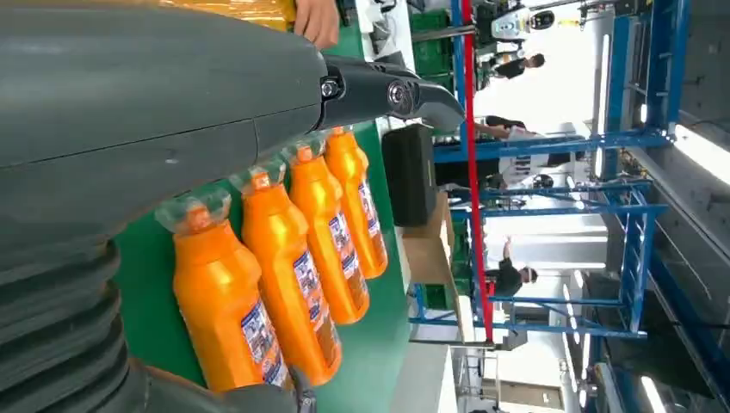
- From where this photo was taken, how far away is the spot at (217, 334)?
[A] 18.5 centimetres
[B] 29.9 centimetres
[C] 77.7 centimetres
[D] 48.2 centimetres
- [B]
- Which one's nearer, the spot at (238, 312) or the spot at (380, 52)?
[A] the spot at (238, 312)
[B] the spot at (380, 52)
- [A]
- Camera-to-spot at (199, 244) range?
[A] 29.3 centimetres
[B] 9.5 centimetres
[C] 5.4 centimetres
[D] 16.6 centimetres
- [A]
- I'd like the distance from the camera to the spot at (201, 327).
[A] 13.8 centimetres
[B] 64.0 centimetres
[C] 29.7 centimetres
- [C]
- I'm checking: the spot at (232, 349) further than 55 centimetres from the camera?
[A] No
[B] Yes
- [A]
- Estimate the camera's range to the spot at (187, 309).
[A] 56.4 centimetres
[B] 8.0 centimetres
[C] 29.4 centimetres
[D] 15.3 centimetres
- [C]
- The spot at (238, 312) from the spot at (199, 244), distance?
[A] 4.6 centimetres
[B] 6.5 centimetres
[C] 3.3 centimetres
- [B]
